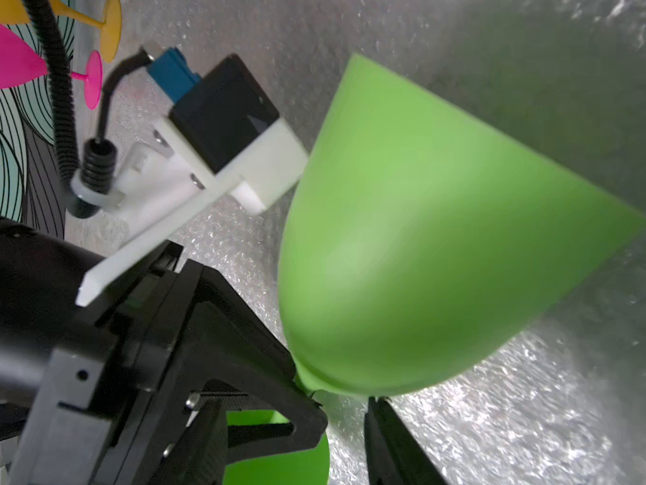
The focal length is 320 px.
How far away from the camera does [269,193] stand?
0.352 feet

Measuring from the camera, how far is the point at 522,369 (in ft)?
0.436

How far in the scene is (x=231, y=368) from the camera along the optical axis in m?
0.119

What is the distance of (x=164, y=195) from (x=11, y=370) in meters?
0.074

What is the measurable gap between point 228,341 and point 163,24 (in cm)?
30.7

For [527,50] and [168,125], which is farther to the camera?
[527,50]

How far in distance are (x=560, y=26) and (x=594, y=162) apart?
0.047m

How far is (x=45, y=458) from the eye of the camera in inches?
3.38

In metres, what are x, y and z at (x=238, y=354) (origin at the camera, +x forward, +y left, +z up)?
(0.121, 0.033, -0.040)

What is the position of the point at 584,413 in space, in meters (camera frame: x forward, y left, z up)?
(0.123, -0.089, -0.055)

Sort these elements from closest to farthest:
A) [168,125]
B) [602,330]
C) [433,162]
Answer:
[433,162], [168,125], [602,330]

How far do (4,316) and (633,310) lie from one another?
0.204 metres

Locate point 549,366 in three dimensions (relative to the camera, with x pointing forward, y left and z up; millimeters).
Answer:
(128, -81, -42)

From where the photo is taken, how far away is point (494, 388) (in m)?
0.139

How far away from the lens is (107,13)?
0.370 m

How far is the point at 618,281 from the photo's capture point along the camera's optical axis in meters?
0.117

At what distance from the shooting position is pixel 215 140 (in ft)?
0.333

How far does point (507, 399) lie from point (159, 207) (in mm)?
148

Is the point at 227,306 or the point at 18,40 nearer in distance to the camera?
the point at 227,306

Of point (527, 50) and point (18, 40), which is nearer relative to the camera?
point (527, 50)

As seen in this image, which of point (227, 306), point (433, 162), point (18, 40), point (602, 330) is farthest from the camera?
point (18, 40)

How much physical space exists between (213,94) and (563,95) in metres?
0.122

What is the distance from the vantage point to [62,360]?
81mm
